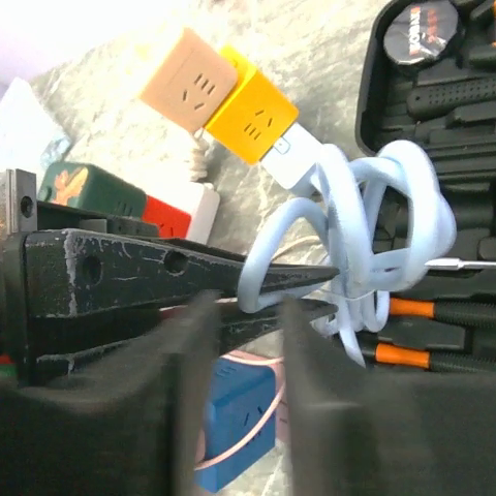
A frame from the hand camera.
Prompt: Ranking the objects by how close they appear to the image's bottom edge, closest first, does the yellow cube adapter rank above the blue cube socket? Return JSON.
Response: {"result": "no"}

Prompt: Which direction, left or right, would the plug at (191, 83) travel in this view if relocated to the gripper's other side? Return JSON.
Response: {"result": "right"}

